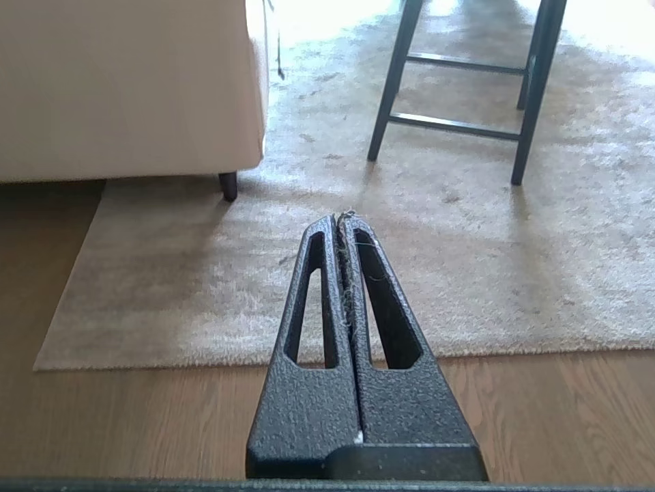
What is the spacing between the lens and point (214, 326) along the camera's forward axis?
845 millimetres

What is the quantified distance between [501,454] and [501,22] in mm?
1648

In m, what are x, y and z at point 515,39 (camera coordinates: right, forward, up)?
(0.687, 1.652, 0.755)

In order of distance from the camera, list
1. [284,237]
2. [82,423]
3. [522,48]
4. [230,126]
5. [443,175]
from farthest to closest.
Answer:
1. [522,48]
2. [443,175]
3. [284,237]
4. [230,126]
5. [82,423]

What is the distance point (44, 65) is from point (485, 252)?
930mm

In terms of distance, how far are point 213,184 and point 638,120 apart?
1215mm

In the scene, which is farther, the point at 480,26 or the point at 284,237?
the point at 480,26

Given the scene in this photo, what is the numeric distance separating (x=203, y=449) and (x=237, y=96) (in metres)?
0.621

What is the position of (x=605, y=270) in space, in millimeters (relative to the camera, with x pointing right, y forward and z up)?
(579, 948, -53)

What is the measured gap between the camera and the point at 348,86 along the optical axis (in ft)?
4.674

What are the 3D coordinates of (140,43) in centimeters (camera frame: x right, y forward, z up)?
(-31.5, 71.9, 34.0)

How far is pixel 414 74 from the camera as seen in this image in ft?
4.870

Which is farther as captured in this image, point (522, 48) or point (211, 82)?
point (522, 48)

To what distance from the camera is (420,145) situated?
1227 mm

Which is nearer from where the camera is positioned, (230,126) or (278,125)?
(230,126)

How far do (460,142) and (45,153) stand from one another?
1.018 metres

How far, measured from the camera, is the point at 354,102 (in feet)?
4.476

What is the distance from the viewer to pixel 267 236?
1000 millimetres

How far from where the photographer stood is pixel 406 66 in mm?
1513

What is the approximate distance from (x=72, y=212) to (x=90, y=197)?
5.9 centimetres

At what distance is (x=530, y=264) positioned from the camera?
37.60 inches

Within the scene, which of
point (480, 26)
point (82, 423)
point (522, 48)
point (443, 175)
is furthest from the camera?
point (480, 26)

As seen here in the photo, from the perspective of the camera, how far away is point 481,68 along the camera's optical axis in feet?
4.153
